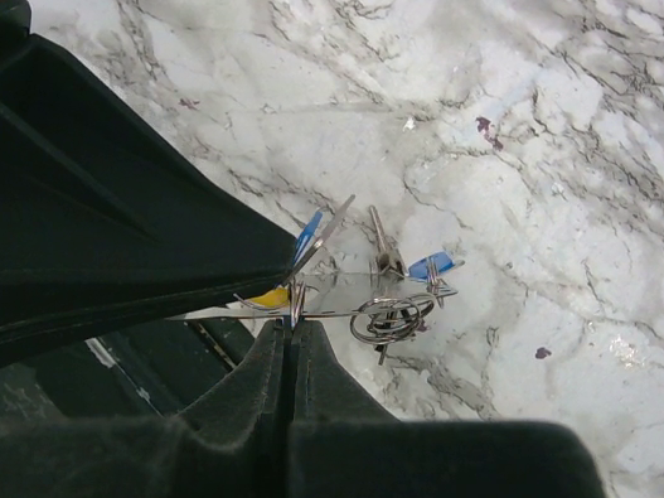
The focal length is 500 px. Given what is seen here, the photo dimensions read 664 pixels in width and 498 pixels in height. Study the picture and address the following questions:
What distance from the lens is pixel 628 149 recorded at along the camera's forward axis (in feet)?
1.012

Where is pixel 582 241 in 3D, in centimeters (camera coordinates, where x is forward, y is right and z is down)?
(31.4, 15.8, -0.5)

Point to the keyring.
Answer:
(366,290)

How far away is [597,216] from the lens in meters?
0.312

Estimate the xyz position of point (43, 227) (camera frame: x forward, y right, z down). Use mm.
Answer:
(101, -60, -4)

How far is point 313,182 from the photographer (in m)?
0.336

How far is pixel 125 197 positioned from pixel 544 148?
0.897 ft

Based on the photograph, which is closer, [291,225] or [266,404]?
[266,404]

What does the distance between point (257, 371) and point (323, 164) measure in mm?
251

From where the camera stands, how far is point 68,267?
97mm

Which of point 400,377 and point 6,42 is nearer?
point 6,42

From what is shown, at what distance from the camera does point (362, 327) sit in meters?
0.333

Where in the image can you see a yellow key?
(271, 298)

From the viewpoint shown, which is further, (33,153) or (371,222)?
(371,222)

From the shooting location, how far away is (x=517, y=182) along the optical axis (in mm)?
318

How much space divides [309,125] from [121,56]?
0.482 ft

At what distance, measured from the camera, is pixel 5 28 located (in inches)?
3.99

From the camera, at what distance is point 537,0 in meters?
0.313

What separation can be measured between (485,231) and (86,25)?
0.317m
